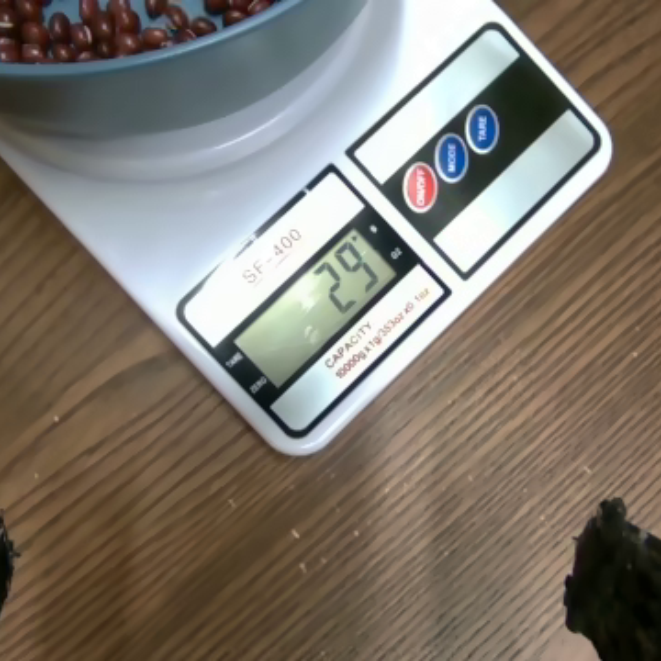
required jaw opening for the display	20 millimeters
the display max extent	50 millimeters
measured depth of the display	184 millimeters
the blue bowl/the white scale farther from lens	the white scale
